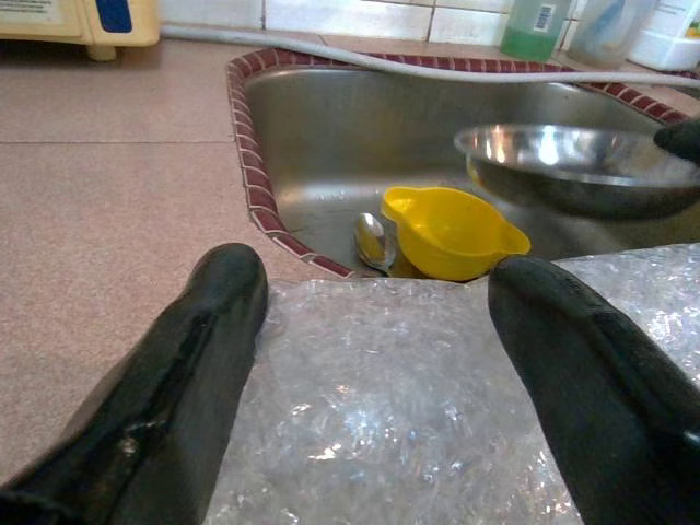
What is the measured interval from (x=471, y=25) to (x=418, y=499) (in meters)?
0.56

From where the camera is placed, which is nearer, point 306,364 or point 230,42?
point 306,364

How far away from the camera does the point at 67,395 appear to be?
123 millimetres

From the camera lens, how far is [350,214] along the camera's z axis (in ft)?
1.53

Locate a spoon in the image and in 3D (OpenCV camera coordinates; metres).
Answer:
(372, 238), at (0.016, -0.021, 0.418)

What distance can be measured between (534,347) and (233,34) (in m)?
0.41

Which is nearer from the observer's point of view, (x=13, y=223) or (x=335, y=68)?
(x=13, y=223)

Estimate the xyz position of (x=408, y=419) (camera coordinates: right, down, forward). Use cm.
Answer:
(1.1, 3.3, 9.2)

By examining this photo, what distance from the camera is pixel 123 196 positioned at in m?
0.20

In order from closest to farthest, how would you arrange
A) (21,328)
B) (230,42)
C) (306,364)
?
(306,364), (21,328), (230,42)

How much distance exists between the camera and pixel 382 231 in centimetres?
43.1

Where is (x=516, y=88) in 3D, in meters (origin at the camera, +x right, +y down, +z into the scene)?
(0.174, -0.187, 0.476)

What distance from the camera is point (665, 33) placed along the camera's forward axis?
1.734 feet

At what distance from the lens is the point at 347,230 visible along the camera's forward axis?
0.45 m

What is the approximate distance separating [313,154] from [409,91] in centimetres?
11.7

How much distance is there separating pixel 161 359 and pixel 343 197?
42.4 cm

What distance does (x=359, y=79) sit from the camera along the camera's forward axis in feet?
1.40

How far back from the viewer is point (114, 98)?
0.927ft
